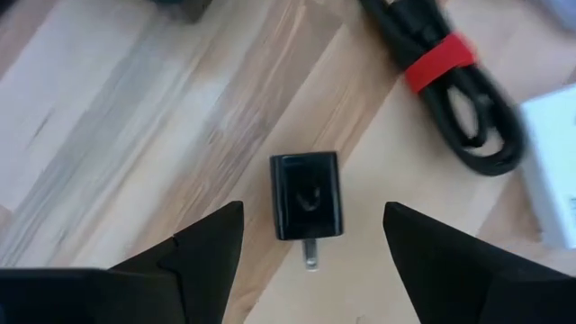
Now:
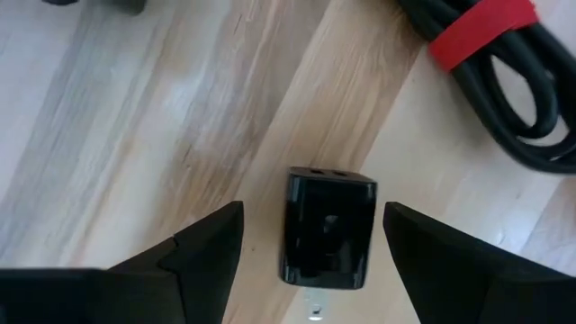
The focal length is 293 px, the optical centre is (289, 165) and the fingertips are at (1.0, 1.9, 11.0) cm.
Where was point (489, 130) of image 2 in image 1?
[445, 141]
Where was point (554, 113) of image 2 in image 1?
[487, 127]
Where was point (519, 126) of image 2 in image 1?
[466, 137]
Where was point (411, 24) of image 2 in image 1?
[393, 58]
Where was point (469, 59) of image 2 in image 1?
[430, 85]
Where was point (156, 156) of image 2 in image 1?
[186, 132]
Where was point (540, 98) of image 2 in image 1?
[477, 115]
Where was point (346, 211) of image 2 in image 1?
[317, 176]
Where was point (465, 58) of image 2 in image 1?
[428, 84]
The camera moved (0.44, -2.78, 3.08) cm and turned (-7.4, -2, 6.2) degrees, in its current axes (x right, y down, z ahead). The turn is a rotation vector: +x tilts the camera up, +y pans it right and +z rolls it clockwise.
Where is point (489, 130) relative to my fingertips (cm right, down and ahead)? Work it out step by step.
In image 1: (445, 141)
Lens distortion: small
Corrected for the turn = (445, 141) rotated by (7.4, 2, -6.2) degrees = (456, 83)
Shift in y = 83 - 130 = -47 px
Pixels from centre = 83 - 165 = -82 px
Depth = (focal length · move down - pixels from centre · move ahead) / shift = (293 · (-2.78) - (-82) · 3.08) / (-47) = (-814.54 - (-252.56)) / (-47) = -561.98 / (-47) = 12.0 cm
Right of the camera = (x - centre x) · depth / focal length = (489 - 289) · 12.0 / 293 = 8.2 cm
Down from the camera = (y - centre y) · depth / focal length = (130 - 165) · 12.0 / 293 = -1.4 cm
From the fingertips = (right, down, depth) - fingertips = (8.2, -1.4, 12.0) - (1.0, 1.9, 11.0) = (7.2, -3.3, 1.0) cm
If I closed now, would that point be between the fingertips? no
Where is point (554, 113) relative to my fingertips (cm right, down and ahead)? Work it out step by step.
In image 1: (487, 127)
Lens distortion: small
Corrected for the turn = (487, 127) rotated by (7.4, 2, -6.2) degrees = (501, 63)
Shift in x = 501 - 554 = -53 px
Pixels from centre = 501 - 289 = 212 px
Depth = (focal length · move right - pixels from centre · move ahead) / shift = (293 · 0.44 - 212 · 3.08) / (-53) = (128.92 - 652.96) / (-53) = -524.04 / (-53) = 9.9 cm
Right of the camera ≈ 9.1 cm
Down from the camera ≈ -1.8 cm
From the fingertips = (right, down, depth) - fingertips = (9.1, -1.8, 9.9) - (1.0, 1.9, 11.0) = (8.1, -3.7, -1.1) cm
If I closed now, would that point be between the fingertips? no
